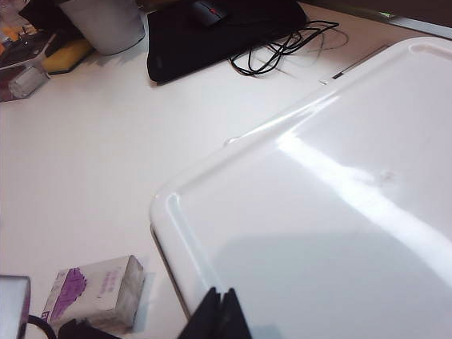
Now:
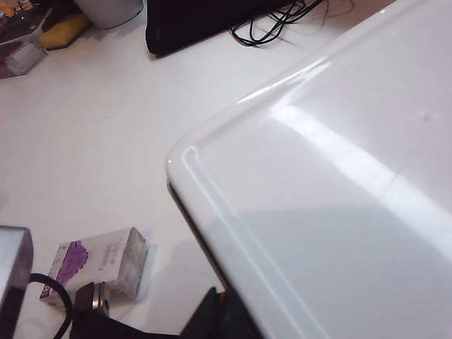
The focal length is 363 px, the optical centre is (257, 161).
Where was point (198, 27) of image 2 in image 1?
[198, 56]
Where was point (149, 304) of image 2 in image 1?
[146, 332]
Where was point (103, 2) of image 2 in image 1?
[106, 30]
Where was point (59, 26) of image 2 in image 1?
[62, 52]
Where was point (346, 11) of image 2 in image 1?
[340, 44]
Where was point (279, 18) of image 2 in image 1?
[277, 50]
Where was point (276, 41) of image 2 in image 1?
[273, 71]
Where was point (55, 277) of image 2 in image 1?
[53, 306]
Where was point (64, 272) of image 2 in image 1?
[63, 300]
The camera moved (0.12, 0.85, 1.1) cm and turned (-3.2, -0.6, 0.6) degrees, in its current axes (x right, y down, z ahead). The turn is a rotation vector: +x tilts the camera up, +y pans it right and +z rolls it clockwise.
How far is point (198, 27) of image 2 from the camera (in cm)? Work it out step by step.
In image 1: (198, 56)
Lens distortion: small
Corrected for the turn = (198, 56) rotated by (3.2, 0.6, -0.6) degrees = (200, 34)
Parallax in y = 34 - 27 = 7 px, too small to triangulate
Estimated depth ≈ 60.6 cm
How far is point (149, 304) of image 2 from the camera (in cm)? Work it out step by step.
In image 1: (146, 332)
Lens distortion: small
Corrected for the turn = (146, 332) rotated by (3.2, 0.6, -0.6) degrees = (154, 308)
Parallax in x = 154 - 149 = 5 px, too small to triangulate
Estimated depth ≈ 29.4 cm
